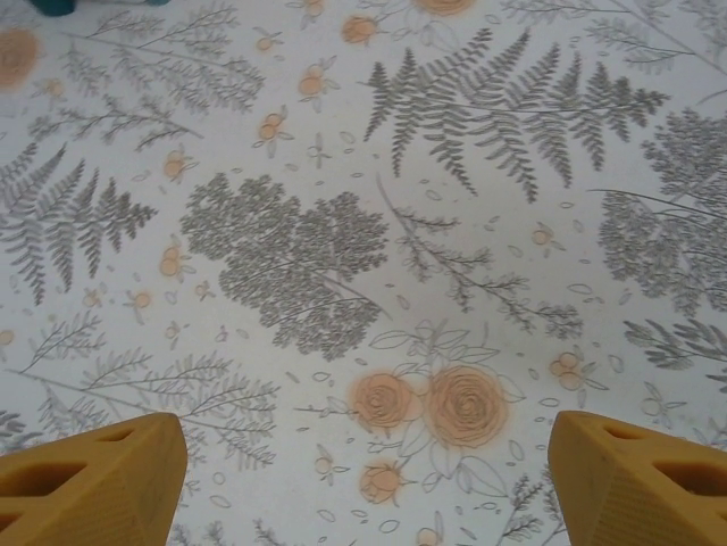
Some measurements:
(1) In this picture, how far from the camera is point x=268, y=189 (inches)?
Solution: Roughly 10.1 inches
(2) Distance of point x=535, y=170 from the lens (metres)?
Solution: Roughly 0.235 metres
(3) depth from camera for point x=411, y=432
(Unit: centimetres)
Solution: Roughly 22.2 centimetres
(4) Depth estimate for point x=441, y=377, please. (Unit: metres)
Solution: Roughly 0.224 metres
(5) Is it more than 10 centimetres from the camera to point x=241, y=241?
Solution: Yes
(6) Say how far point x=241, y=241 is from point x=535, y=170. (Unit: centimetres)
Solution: Roughly 16.5 centimetres
